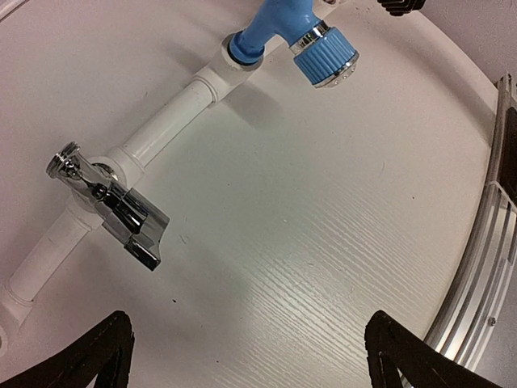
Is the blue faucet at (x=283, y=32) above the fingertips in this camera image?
Yes.
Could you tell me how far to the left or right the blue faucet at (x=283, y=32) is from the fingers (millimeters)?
To line the gripper up with the blue faucet at (x=283, y=32), it needs to move 19 millimeters to the right.
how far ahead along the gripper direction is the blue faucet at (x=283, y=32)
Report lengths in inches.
The forward distance from the fingertips along the gripper's pointing direction to the blue faucet at (x=283, y=32) is 4.8 inches.
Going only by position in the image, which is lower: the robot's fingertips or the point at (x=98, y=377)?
The point at (x=98, y=377) is lower in the image.
